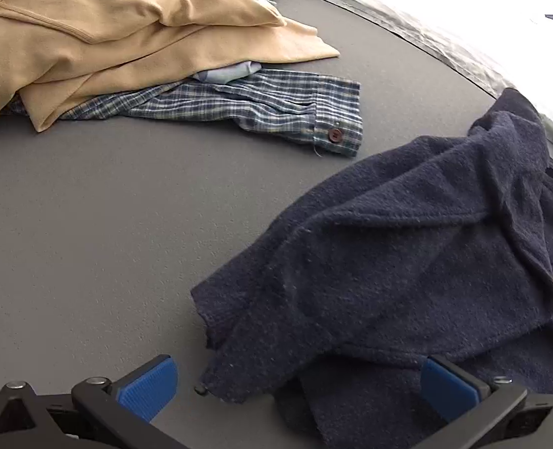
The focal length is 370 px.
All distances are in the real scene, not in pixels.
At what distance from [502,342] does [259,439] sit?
0.610 feet

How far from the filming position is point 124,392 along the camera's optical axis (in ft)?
0.308

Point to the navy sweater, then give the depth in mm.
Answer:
(423, 267), 226 mm

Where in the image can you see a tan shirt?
(100, 19)

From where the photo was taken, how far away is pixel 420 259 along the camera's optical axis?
0.224m

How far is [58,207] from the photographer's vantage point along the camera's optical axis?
260mm

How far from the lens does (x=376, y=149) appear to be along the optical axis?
1.125 ft

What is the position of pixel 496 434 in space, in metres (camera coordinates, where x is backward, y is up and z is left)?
(-0.066, -0.049, -0.052)

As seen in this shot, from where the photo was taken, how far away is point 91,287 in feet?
0.762

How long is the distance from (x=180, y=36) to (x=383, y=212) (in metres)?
0.267

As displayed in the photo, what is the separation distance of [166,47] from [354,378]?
331mm

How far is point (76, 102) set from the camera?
0.989 ft

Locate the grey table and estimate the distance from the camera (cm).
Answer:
(77,233), 25.1 cm

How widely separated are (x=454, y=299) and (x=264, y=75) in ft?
0.932

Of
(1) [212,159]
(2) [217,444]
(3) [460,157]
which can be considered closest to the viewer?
(2) [217,444]

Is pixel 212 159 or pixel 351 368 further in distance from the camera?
pixel 212 159

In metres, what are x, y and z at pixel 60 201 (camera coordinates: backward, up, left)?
(-0.263, 0.023, 0.174)

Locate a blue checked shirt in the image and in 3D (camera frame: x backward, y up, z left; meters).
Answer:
[251, 100], at (-0.333, 0.117, 0.024)

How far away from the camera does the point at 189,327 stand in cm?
23.0

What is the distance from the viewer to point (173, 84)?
32.9 cm

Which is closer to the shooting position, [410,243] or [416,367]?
[416,367]
